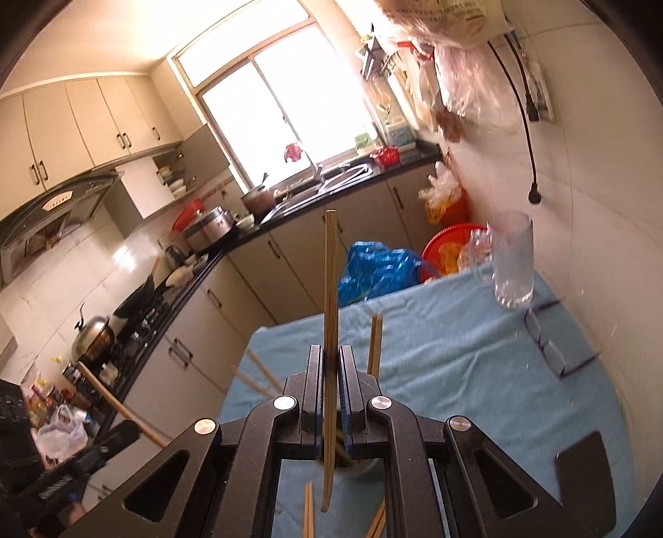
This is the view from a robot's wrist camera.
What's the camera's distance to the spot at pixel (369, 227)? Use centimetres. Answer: Approx. 140.2 centimetres
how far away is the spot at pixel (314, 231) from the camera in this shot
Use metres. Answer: Approx. 1.446 metres
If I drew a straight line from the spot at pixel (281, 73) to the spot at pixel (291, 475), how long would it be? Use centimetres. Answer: Approx. 215.0 centimetres
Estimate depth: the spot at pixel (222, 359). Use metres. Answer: Approx. 1.231 metres
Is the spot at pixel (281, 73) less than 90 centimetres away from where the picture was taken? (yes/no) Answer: No
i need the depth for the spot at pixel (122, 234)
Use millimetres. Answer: Approx. 1292 millimetres
